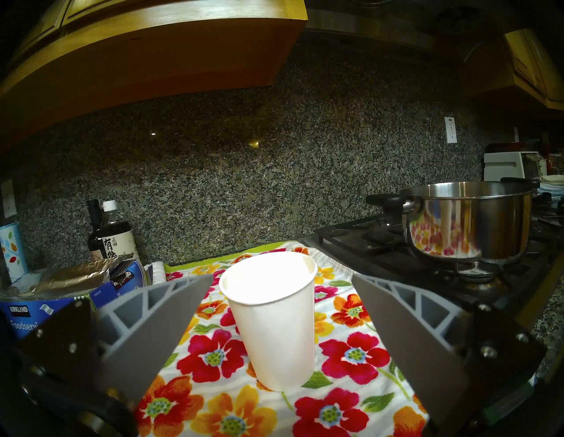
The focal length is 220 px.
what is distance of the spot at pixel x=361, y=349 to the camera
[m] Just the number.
0.209
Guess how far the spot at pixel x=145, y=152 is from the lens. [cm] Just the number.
52.3
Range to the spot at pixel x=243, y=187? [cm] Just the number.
60.5
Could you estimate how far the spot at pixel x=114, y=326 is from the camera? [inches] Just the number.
2.4
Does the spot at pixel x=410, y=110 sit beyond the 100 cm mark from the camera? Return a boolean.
False
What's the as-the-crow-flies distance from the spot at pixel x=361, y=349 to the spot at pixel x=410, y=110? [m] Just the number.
0.845
